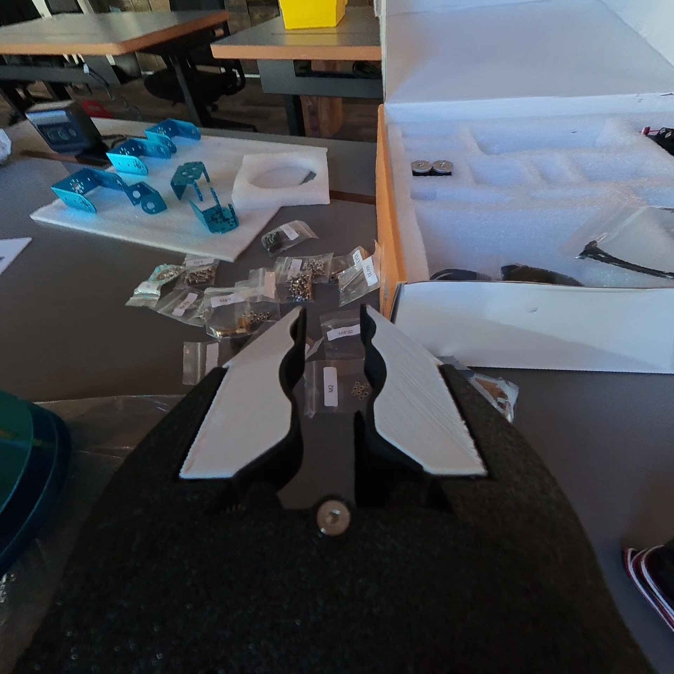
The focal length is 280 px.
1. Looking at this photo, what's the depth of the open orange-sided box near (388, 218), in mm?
Approximately 188 mm
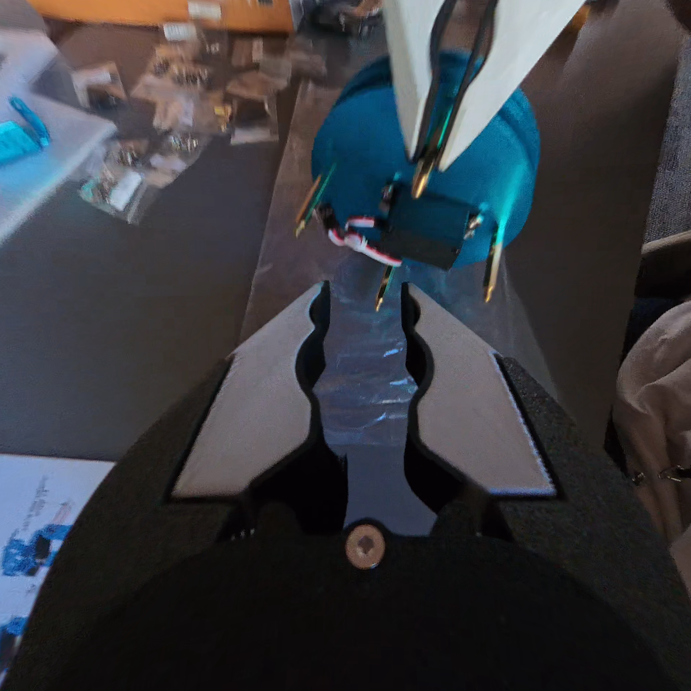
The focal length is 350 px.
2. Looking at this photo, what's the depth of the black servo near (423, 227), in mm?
Approximately 156 mm
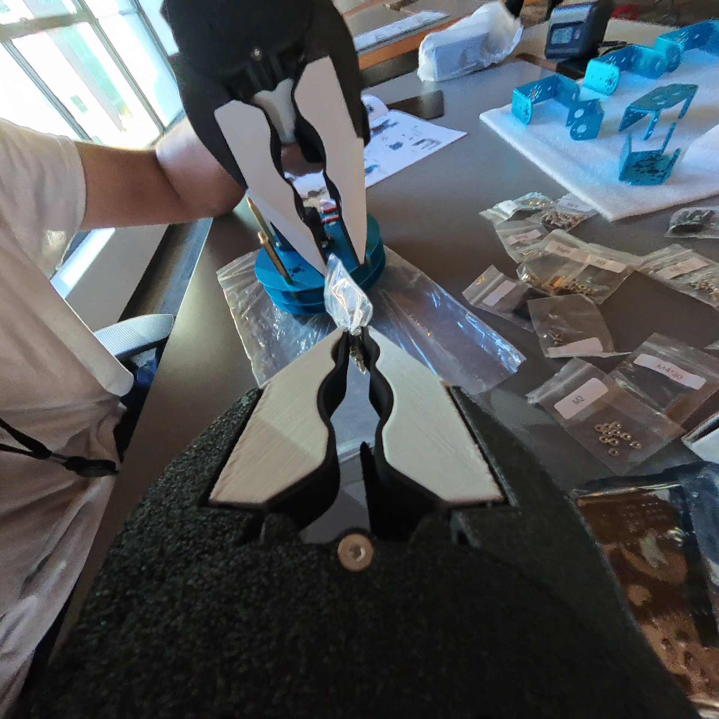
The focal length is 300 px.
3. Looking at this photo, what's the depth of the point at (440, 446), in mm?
Approximately 75 mm
